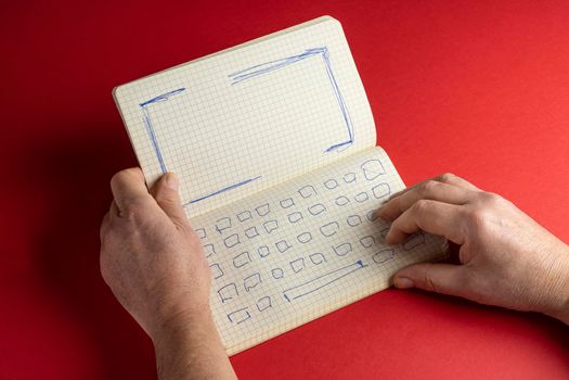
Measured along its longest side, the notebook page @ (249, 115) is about 14 centimeters.
